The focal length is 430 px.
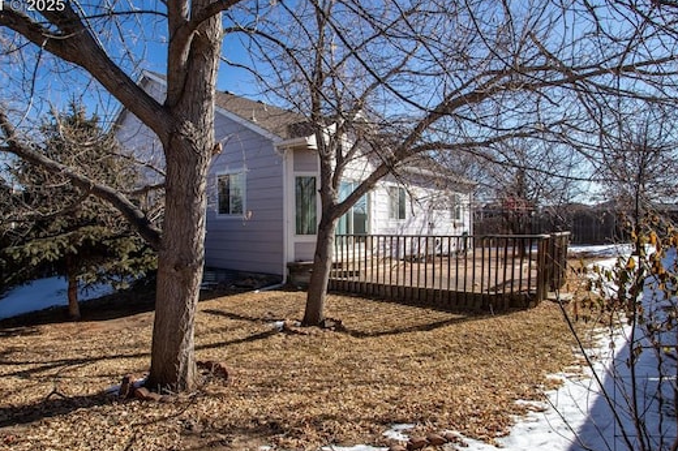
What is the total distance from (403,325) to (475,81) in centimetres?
381

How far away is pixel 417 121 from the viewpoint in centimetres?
450

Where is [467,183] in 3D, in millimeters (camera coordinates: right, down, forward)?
(1880, -616, 6428)

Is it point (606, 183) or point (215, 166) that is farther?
point (215, 166)

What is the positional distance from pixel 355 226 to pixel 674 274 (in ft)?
31.1

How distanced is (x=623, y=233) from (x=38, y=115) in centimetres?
541

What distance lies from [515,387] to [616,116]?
2.42 metres

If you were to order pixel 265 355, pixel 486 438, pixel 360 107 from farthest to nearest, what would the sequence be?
1. pixel 265 355
2. pixel 360 107
3. pixel 486 438

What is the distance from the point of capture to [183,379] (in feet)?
11.8

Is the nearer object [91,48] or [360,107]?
[91,48]

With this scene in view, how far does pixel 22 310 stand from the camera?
922cm

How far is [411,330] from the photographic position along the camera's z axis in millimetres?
6241

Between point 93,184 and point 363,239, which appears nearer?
point 93,184

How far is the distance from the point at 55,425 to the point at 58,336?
4134mm

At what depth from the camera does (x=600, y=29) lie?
2.60 m

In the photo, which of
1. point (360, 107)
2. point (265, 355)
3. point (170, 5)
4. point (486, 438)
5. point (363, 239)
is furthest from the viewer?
point (363, 239)

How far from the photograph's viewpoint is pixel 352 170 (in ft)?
35.7

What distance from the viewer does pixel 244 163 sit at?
35.6ft

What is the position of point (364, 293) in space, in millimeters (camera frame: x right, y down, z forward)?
(513, 1419, 8819)

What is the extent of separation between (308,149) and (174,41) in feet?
21.4

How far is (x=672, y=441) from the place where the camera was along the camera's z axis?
2879 mm

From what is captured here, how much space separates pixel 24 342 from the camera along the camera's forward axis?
614cm

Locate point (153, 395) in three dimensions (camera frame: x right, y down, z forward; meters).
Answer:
(-1.55, 1.41, 3.44)
